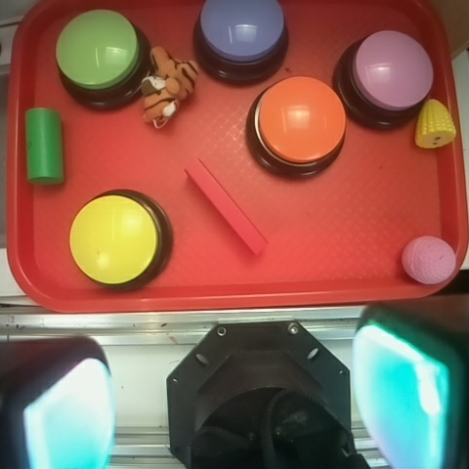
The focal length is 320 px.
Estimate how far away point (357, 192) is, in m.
0.289
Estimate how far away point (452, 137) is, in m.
0.270
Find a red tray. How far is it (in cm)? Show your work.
Position in the image: (337, 229)
Edge pixels: (8, 156), (462, 156)
Span in pixels = 462 − 8 = 454 px
True span ≈ 40.8 cm
Depth = focal length × true span ÷ span in pixels = 320 × 40.8 ÷ 454 = 28.8 cm
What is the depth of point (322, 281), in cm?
28.8
